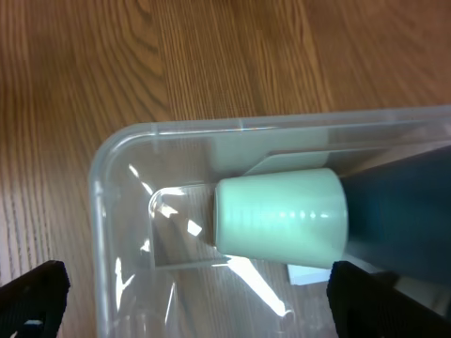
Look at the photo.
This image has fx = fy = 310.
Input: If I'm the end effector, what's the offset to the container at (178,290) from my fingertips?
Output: Left 1 centimetre, down 13 centimetres, forward 12 centimetres
